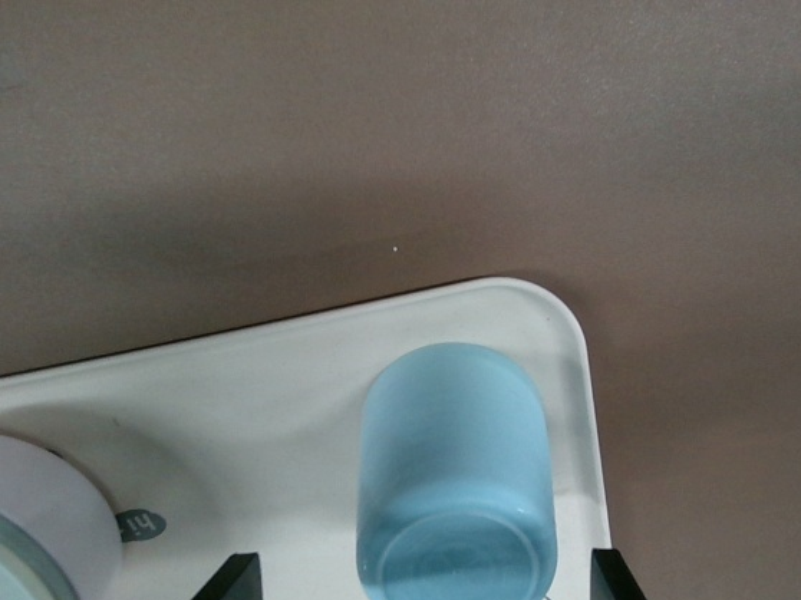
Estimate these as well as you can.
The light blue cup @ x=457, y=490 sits 3.6 centimeters from the gripper's fingertips.
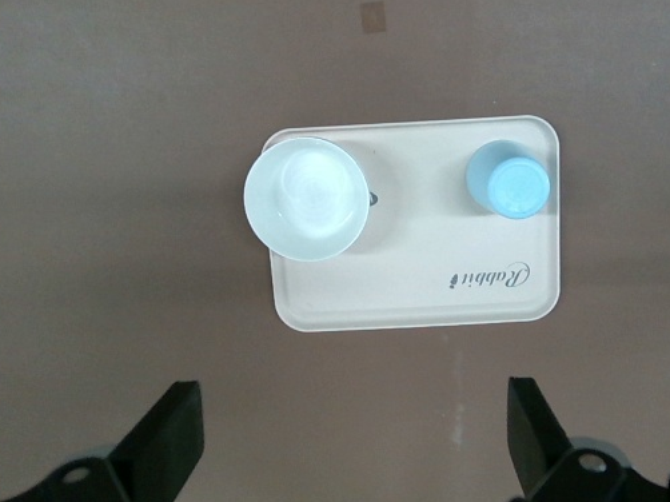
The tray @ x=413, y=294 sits 40.3 centimeters from the gripper's fingertips.
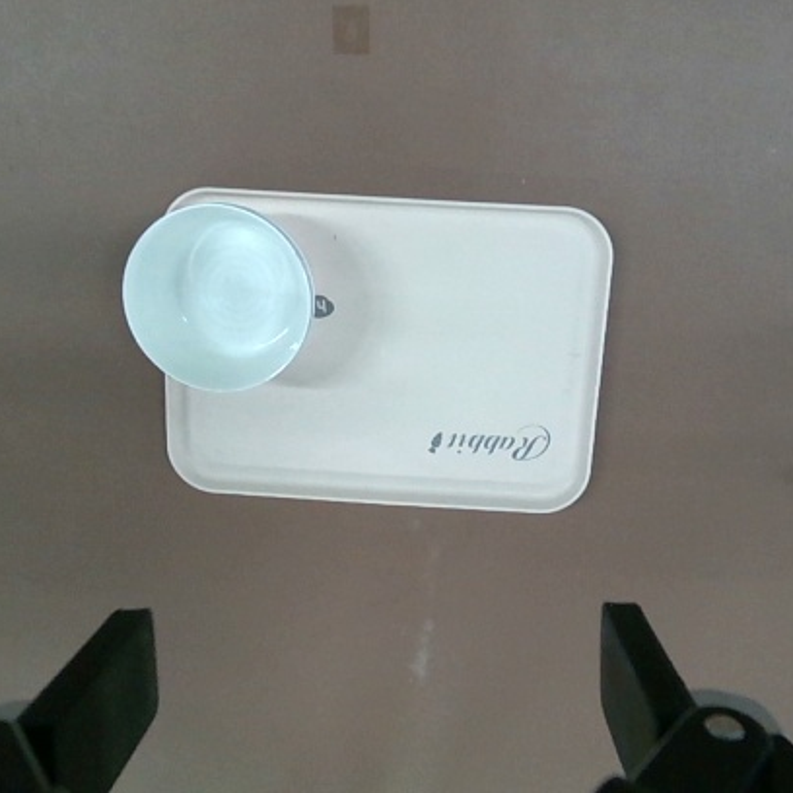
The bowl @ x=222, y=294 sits 38.1 centimeters from the gripper's fingertips.
